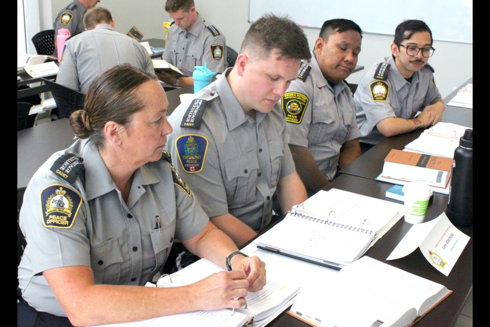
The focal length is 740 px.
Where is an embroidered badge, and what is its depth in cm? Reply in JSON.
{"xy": [59, 206], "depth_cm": 153.8}
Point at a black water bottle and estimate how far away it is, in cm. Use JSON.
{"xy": [462, 183], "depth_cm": 183.0}
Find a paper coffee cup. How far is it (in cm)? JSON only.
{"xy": [416, 201], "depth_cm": 186.9}
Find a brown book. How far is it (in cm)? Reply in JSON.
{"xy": [417, 168], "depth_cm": 212.7}
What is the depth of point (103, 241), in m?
1.62
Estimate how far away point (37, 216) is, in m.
1.53
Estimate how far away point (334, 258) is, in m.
1.65
